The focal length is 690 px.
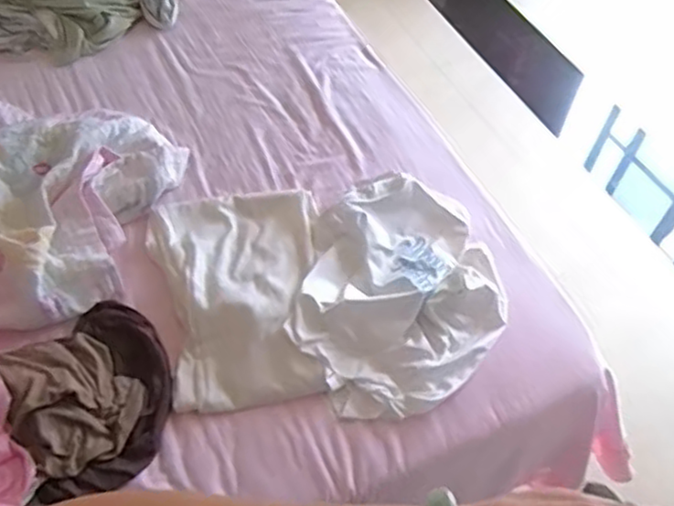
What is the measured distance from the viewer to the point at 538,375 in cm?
110.0

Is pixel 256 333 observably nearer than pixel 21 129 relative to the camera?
Yes

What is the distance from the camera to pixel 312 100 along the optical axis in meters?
1.425

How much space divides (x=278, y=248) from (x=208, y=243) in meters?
0.122

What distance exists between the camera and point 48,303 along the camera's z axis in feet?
3.421

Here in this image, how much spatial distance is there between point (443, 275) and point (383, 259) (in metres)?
0.100

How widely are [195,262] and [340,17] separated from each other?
775mm

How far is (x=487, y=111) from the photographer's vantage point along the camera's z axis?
240.8cm

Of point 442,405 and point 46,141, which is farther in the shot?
point 46,141

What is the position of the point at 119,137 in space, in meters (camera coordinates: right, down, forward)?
(-0.405, -0.213, 1.230)

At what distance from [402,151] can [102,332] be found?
2.191 ft

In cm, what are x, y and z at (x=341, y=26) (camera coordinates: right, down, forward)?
(0.9, -52.6, 157.8)

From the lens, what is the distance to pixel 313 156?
4.355 ft

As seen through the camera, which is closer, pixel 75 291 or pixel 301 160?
pixel 75 291

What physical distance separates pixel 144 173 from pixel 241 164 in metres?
0.199

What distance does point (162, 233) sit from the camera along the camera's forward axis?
3.794ft

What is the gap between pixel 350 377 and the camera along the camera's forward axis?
104.8cm

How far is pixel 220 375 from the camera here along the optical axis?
103.5cm

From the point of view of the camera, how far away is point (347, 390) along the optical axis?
3.426 feet

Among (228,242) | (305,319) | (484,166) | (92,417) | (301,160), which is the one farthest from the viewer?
(484,166)

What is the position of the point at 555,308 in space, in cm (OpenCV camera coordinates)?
(34.9, 8.7, 118.0)

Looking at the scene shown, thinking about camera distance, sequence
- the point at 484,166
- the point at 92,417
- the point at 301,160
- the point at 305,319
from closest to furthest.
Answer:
the point at 92,417 < the point at 305,319 < the point at 301,160 < the point at 484,166

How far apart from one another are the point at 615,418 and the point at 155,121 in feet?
3.163
